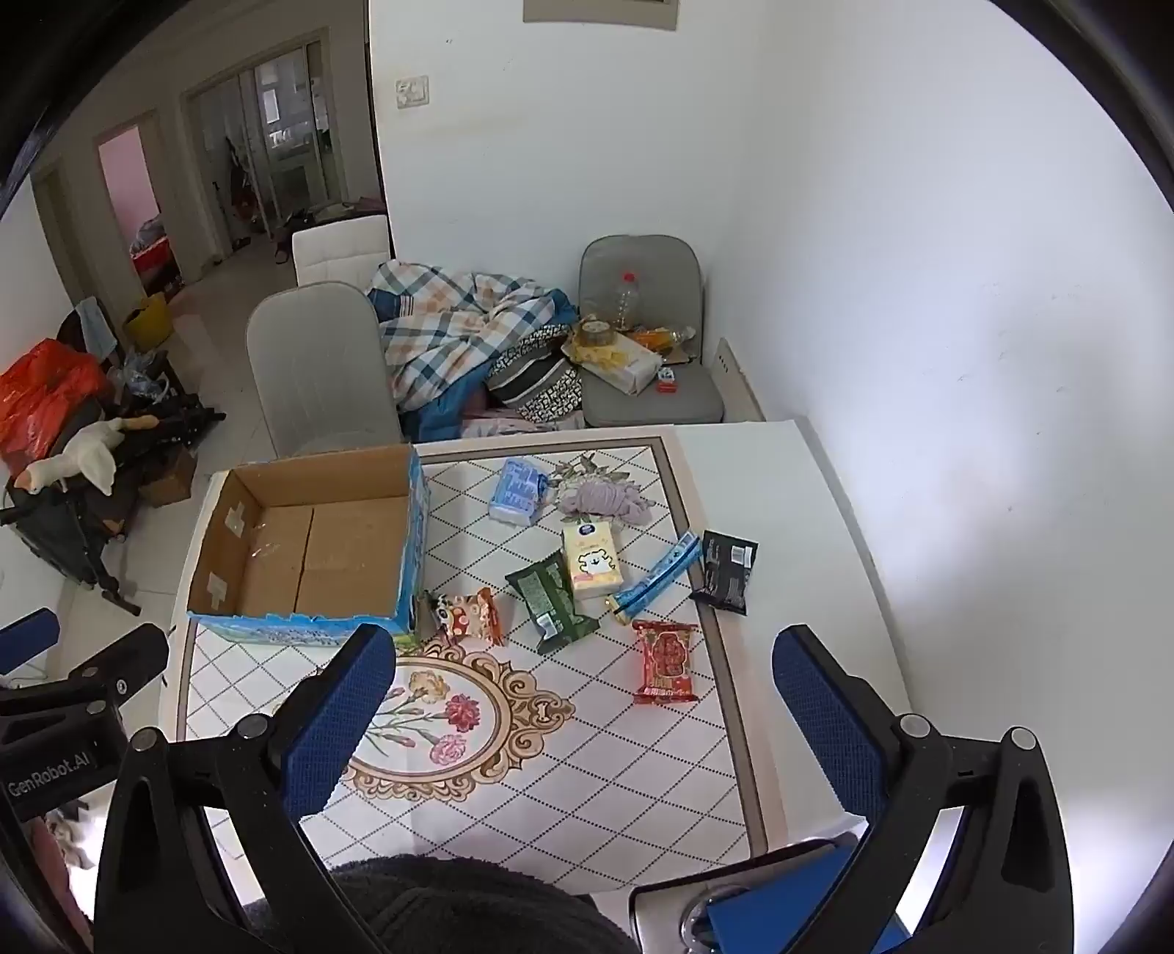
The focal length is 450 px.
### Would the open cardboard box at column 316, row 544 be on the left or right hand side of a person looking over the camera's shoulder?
Left.

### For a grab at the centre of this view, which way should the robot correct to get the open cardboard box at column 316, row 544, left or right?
Left.

